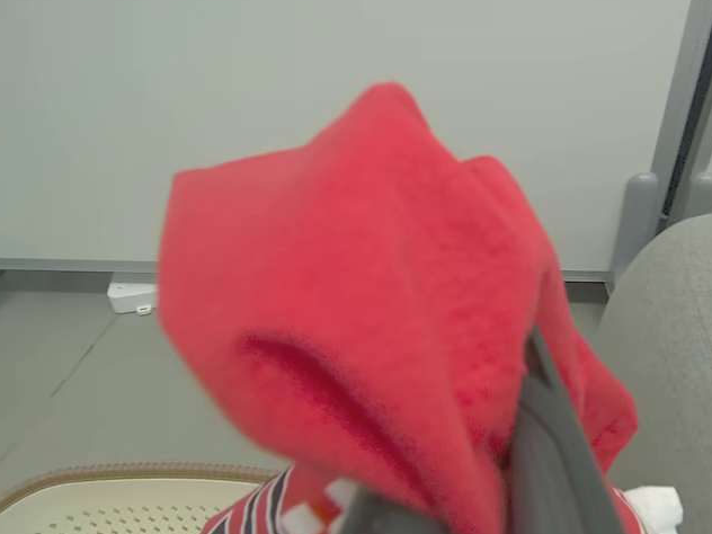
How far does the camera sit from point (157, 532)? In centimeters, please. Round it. About 53 cm.
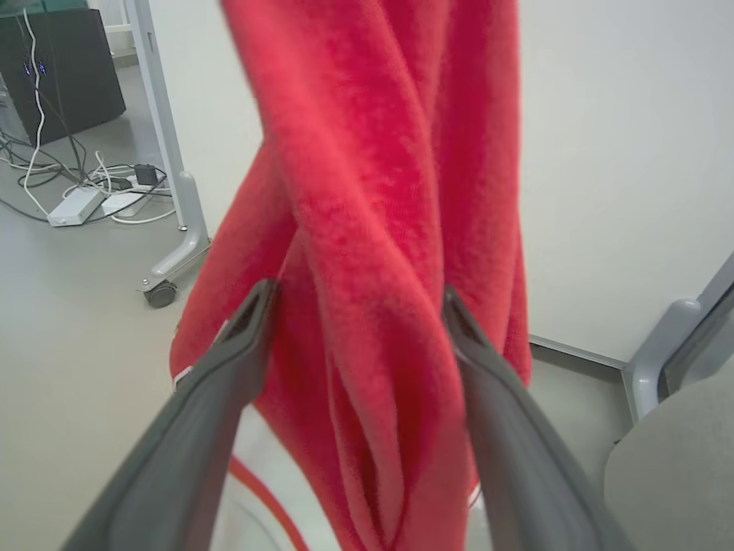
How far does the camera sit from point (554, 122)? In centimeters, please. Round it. About 49 cm.
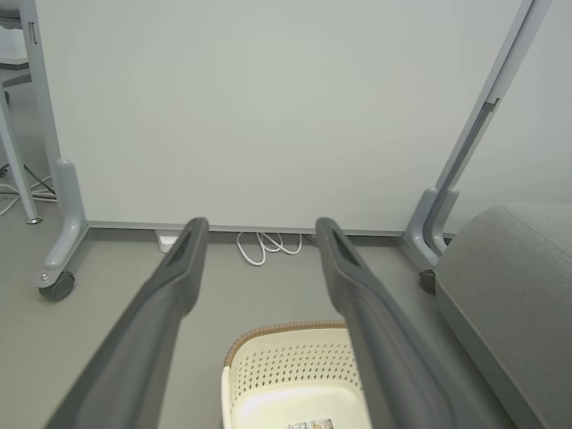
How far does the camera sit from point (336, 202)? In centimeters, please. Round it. About 81 cm.
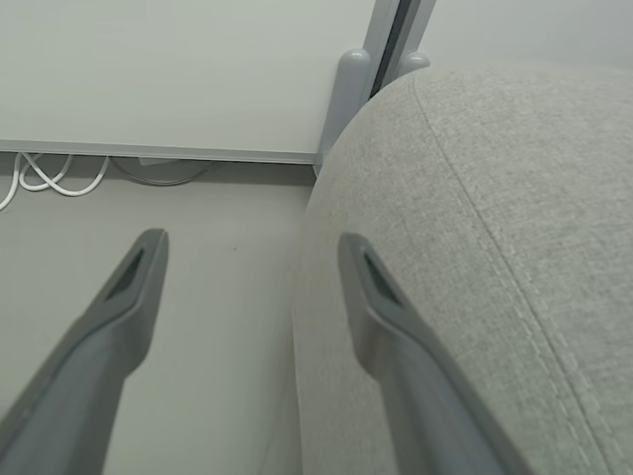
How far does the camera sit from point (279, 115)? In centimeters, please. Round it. About 58 cm.
